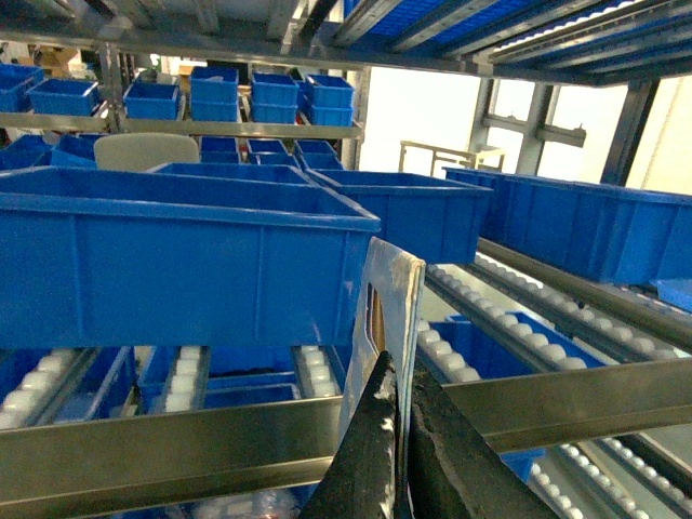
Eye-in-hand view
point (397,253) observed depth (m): 0.10
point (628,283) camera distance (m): 0.84
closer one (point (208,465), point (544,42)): point (208,465)
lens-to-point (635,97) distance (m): 1.26
